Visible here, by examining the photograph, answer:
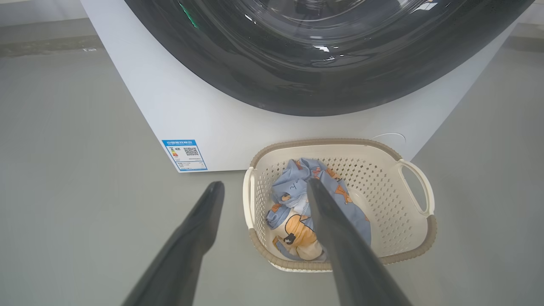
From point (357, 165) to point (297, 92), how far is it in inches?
9.04

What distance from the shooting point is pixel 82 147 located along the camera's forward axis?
0.547 meters

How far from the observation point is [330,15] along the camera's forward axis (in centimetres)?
27.5

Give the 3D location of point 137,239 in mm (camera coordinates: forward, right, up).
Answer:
(412, -259, -177)

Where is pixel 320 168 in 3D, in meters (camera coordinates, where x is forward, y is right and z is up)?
(0.410, 0.101, -0.038)

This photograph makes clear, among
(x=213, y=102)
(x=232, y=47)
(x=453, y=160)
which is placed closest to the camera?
(x=232, y=47)

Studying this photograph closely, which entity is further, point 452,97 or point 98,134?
point 98,134

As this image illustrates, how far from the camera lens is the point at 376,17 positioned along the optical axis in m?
0.267

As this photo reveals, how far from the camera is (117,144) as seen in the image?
1.819 ft

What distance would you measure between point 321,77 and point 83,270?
530 mm

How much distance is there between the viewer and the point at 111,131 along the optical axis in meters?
0.580

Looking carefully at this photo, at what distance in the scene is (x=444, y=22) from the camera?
0.232 meters

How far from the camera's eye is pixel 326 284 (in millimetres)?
361

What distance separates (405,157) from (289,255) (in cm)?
35.0

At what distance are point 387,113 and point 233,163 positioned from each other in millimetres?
326

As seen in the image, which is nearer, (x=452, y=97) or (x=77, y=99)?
(x=452, y=97)

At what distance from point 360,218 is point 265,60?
310 mm

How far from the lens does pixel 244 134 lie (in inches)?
15.80

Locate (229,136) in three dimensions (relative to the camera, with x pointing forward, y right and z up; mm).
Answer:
(403, -76, 26)

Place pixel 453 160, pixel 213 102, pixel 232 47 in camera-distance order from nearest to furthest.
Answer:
pixel 232 47 → pixel 213 102 → pixel 453 160

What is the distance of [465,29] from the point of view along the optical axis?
8.92 inches

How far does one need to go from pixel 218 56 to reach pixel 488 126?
2.699ft
